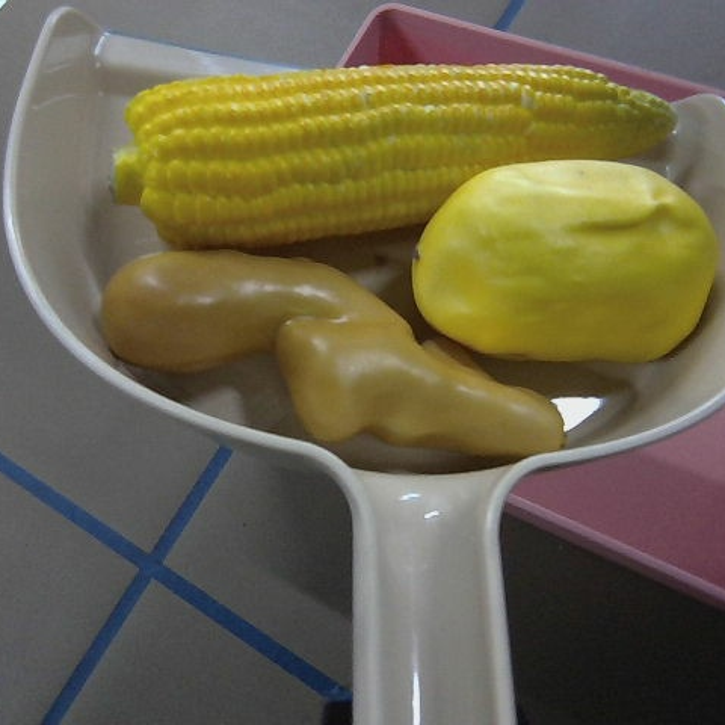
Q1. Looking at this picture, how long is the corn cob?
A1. 17.2 cm.

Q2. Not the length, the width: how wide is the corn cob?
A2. 4.3 cm.

